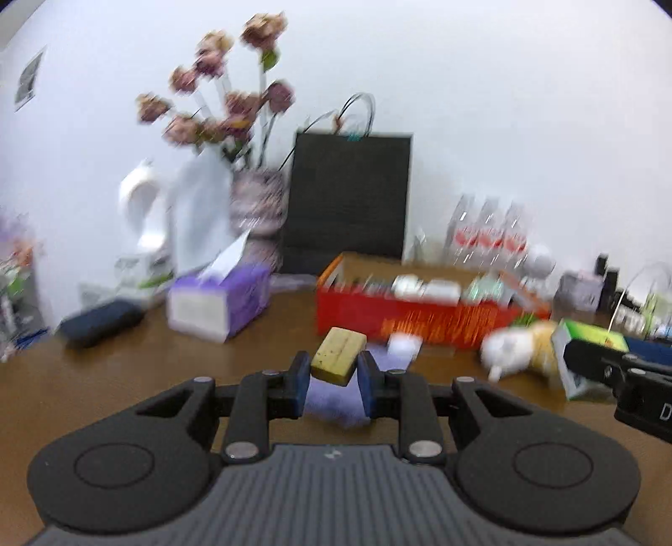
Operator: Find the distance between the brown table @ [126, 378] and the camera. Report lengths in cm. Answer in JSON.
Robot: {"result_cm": 27.2}
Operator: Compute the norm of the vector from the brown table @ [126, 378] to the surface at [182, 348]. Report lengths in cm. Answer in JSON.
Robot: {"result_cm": 9.1}
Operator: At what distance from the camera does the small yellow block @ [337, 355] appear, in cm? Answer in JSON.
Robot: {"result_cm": 13.8}
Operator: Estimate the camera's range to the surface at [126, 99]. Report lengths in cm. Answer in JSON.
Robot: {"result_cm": 76.9}
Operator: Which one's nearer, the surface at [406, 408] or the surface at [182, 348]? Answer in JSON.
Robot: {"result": "surface at [406, 408]"}
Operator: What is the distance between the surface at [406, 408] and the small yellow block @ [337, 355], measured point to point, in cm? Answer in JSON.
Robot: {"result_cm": 6.3}
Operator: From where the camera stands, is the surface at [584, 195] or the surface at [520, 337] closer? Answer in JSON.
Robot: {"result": "surface at [520, 337]"}
